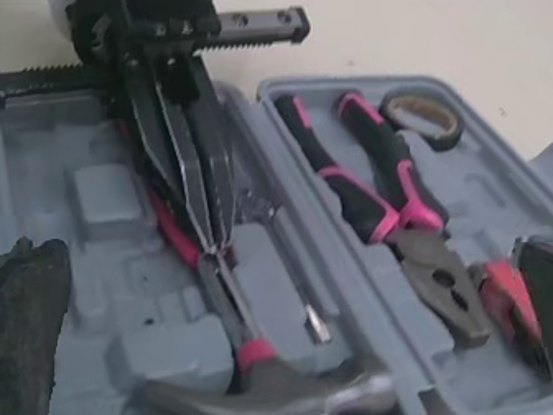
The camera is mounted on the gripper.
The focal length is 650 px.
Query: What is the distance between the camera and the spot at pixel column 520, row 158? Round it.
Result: 33 centimeters, roughly.
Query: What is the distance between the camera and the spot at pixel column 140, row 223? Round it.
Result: 24 centimeters, roughly.
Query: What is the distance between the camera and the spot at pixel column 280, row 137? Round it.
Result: 30 centimeters, roughly.
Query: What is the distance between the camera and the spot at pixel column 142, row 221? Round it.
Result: 24 centimeters, roughly.
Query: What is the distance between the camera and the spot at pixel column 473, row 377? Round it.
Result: 23 centimeters, roughly.
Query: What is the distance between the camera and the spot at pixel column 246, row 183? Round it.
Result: 27 centimeters, roughly.
